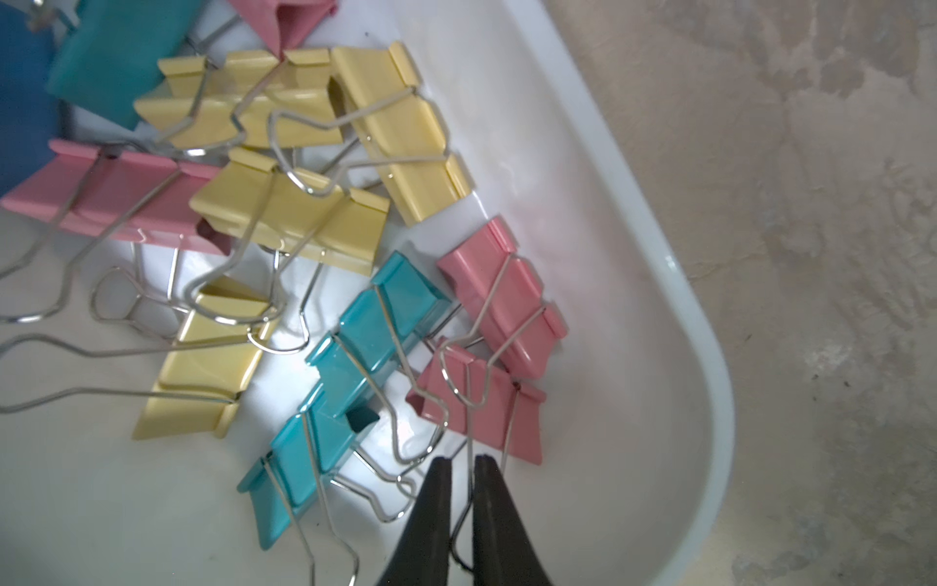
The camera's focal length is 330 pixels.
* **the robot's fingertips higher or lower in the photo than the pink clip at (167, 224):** lower
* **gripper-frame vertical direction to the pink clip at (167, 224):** up
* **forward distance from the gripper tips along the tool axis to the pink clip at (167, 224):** 3.6 cm
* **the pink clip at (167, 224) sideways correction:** 9.2 cm to the left
